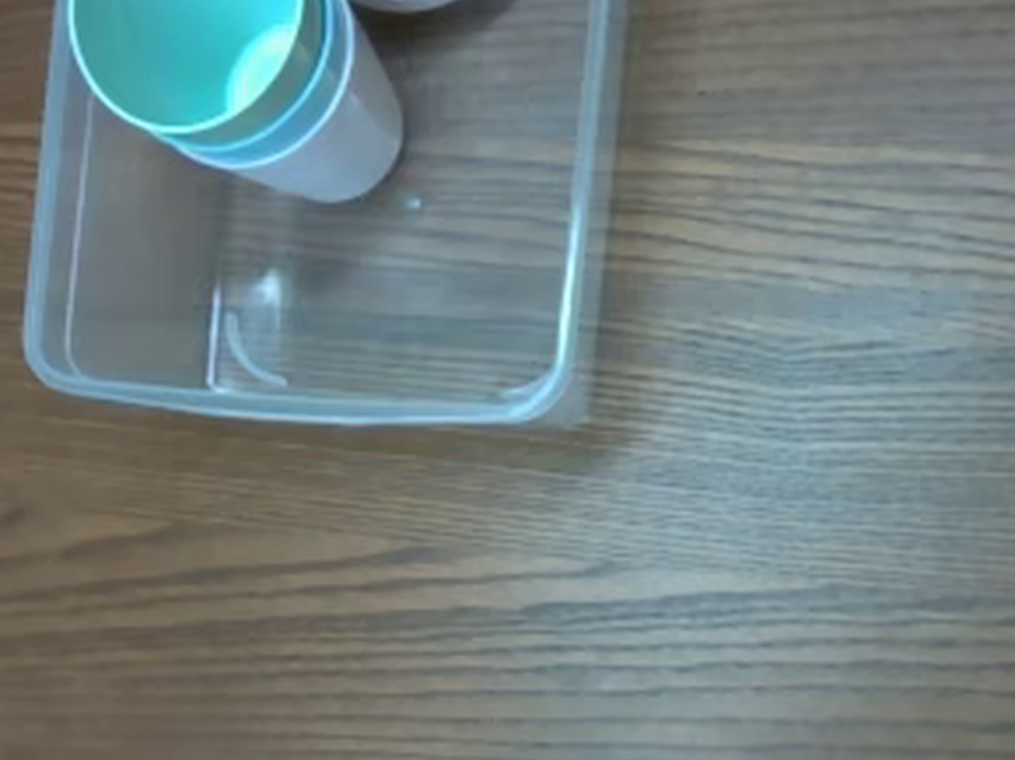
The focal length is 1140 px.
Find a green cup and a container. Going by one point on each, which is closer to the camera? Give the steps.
Green cup: pixel (201, 15), depth ≈ 37.2 cm
Container: pixel (246, 302), depth ≈ 46.4 cm
Compare the depths: 37.2 < 46.4
Answer: green cup
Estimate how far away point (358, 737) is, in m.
0.45
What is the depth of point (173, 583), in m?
0.46
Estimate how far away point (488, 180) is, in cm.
44.6
